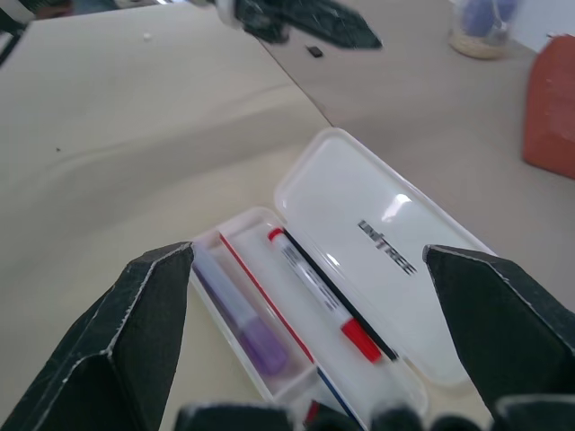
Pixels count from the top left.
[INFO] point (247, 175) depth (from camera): 35 centimetres
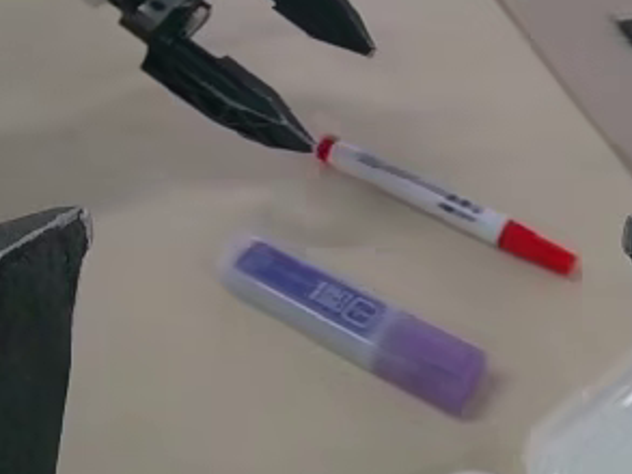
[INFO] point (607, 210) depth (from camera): 39 centimetres
